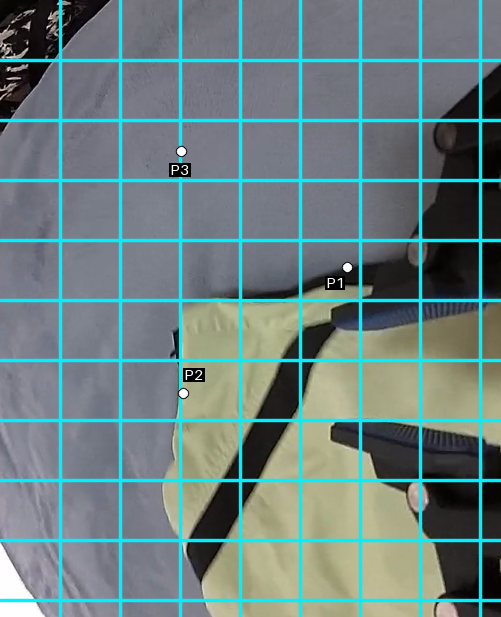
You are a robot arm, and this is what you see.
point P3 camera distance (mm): 274
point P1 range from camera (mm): 224
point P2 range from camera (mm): 269
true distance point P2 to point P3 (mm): 176
